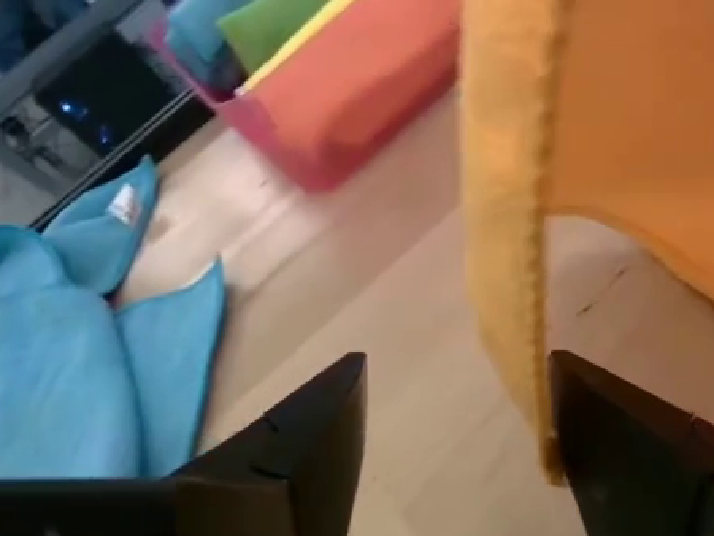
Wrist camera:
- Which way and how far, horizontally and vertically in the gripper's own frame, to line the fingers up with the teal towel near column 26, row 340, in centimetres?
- Left 20.1 cm, down 5.6 cm
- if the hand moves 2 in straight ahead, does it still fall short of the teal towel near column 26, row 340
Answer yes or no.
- Yes
